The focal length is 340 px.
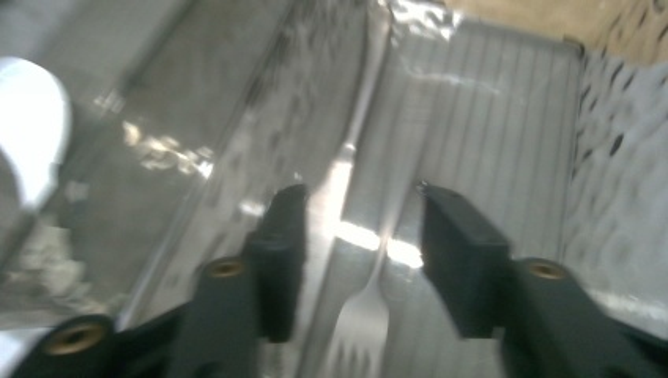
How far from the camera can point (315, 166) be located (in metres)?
0.197

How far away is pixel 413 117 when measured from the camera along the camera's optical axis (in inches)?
8.08

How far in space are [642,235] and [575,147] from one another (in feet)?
0.256

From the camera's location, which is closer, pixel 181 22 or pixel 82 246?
pixel 82 246

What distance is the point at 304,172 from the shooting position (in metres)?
0.196

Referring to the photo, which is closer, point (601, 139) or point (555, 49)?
point (601, 139)

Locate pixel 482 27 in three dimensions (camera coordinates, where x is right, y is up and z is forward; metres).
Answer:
(0.099, 0.107, 0.226)

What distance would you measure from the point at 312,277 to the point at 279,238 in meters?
0.108

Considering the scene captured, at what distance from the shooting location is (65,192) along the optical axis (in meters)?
0.196

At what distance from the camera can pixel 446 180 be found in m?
0.191

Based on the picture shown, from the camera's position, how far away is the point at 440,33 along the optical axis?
226 mm

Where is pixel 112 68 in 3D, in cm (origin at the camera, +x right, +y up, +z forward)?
(-14.7, 8.0, 22.6)

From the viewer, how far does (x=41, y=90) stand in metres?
0.195

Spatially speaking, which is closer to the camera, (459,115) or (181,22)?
(459,115)

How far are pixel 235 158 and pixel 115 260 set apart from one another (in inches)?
3.29

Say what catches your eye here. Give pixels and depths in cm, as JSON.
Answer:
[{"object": "metal fork", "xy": [358, 314], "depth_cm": 16.9}]

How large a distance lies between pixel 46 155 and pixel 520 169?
0.870ft

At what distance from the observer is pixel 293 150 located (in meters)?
0.201
